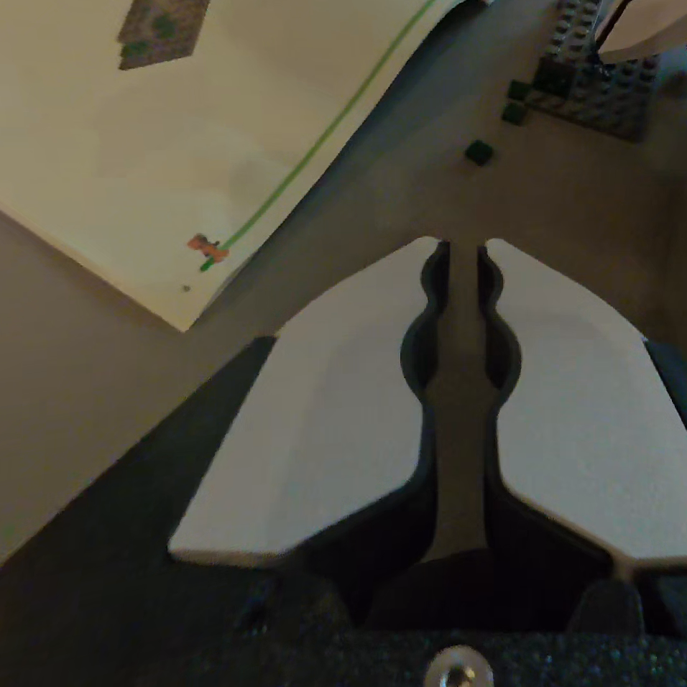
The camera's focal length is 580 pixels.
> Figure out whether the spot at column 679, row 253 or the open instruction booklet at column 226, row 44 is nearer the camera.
The spot at column 679, row 253.
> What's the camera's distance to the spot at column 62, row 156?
22.5 cm.
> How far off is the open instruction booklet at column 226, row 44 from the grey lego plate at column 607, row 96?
15.3 cm.
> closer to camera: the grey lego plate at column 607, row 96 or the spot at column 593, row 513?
The spot at column 593, row 513.
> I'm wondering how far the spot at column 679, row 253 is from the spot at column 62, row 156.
22.4 cm.
